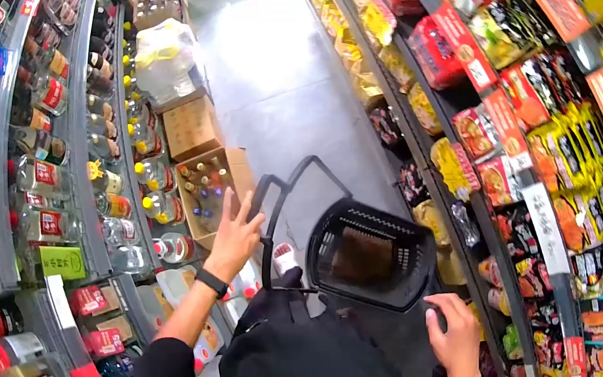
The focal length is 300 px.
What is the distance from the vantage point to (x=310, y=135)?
154.6 centimetres

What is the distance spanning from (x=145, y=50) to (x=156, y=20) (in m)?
0.295

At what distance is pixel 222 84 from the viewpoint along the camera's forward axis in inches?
62.26

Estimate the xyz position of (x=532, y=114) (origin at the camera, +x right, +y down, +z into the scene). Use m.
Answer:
(0.516, -0.164, 0.500)

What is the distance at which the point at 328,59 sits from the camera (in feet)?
4.983

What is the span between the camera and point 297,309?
0.612 metres

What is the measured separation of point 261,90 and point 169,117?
542 millimetres

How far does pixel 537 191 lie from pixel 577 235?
0.158m

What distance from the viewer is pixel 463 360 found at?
1.132 feet

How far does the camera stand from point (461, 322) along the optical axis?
372 mm

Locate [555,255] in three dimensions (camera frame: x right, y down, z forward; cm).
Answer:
(61.7, 18.3, 51.9)

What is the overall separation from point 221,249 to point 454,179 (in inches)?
28.76

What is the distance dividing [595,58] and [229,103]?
159.9 cm

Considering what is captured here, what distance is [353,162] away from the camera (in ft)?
5.014

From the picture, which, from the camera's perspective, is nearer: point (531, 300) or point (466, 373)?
point (466, 373)

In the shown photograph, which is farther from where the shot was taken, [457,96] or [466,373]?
[457,96]

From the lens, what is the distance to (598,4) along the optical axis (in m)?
0.218

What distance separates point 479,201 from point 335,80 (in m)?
1.046

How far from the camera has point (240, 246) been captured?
0.539 m

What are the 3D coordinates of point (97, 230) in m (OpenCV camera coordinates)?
(-0.482, 0.104, 0.565)
